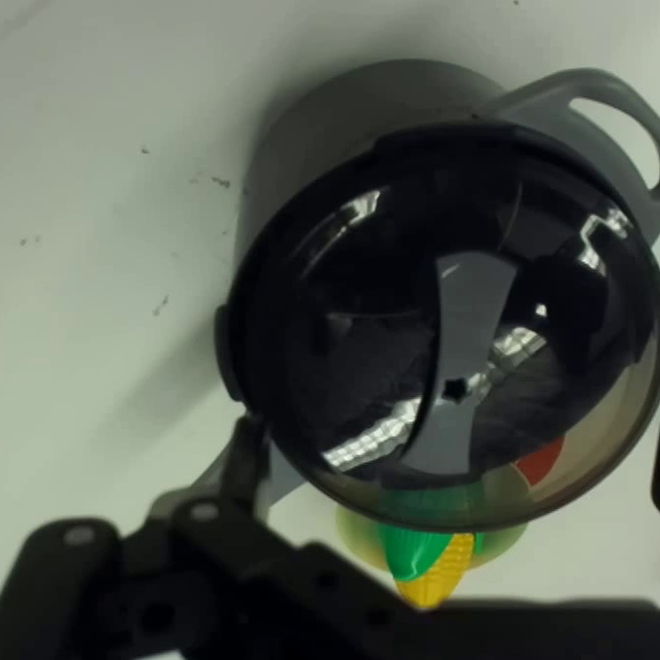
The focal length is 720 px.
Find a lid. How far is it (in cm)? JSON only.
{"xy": [447, 298], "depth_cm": 16.4}
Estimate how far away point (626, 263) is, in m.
0.16
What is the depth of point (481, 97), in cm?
21.9
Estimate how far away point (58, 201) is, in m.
0.26
